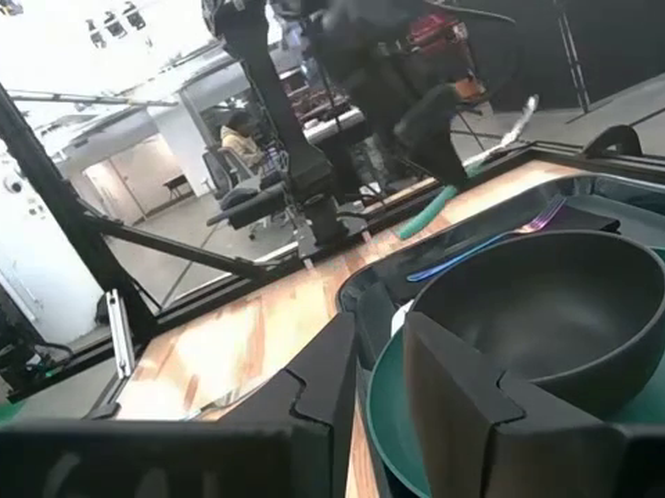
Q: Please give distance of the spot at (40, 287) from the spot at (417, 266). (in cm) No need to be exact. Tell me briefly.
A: The distance from the spot at (40, 287) to the spot at (417, 266) is 396 centimeters.
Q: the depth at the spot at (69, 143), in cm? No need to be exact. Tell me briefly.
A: From where the picture was taken, the spot at (69, 143) is about 392 centimeters away.
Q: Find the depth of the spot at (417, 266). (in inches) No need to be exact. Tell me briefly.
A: The spot at (417, 266) is at a depth of 22 inches.
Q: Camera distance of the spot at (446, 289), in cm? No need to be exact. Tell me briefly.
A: The estimated depth of the spot at (446, 289) from the camera is 33 centimeters.
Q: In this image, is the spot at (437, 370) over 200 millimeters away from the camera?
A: no
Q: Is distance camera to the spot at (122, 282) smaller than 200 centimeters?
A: yes
